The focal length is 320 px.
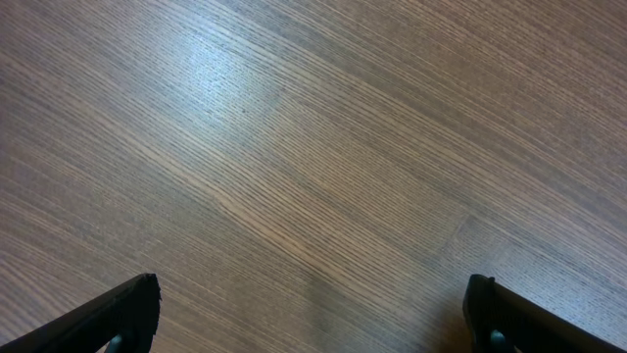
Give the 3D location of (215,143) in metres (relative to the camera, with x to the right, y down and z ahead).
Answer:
(-0.074, -0.025, 0.236)

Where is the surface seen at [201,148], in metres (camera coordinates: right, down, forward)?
(-0.085, -0.021, 0.237)

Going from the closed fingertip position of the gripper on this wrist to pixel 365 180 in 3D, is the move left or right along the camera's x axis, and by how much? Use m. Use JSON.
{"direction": "right", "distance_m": 0.039}

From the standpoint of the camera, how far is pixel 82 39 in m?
0.234

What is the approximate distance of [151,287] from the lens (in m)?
0.091

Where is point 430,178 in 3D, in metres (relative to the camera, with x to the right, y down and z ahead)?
(0.086, 0.001, 0.237)

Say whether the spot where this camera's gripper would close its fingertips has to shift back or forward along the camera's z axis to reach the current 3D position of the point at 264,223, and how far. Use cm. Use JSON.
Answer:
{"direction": "forward", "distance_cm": 14.3}

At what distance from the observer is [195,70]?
234mm

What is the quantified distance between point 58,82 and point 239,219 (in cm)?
16.9

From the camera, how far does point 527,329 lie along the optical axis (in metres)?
0.068

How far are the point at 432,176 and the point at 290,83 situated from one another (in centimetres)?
12.5

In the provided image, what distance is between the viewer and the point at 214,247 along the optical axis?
240mm

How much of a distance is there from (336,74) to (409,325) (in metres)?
0.197

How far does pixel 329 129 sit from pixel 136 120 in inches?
5.67

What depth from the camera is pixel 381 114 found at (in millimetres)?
235

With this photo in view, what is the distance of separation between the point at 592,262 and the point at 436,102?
0.170 meters

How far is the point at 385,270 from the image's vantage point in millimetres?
240

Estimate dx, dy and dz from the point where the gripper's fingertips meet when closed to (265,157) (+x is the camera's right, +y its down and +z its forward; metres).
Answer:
(-0.035, -0.048, 0.141)

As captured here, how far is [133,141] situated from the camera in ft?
0.776

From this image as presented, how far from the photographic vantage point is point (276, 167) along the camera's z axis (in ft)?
0.777

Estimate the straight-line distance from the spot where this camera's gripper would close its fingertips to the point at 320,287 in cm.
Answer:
15.4

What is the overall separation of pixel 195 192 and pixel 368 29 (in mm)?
176
